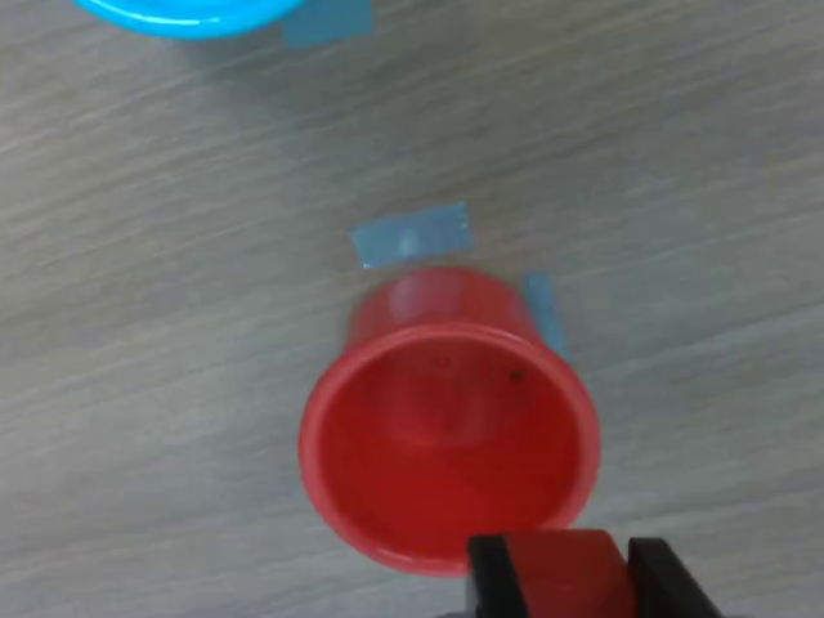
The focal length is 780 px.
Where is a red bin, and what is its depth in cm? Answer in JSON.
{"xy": [451, 430], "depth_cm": 32.0}
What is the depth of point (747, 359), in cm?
31.6
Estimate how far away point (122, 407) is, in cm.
33.0
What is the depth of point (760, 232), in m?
0.295
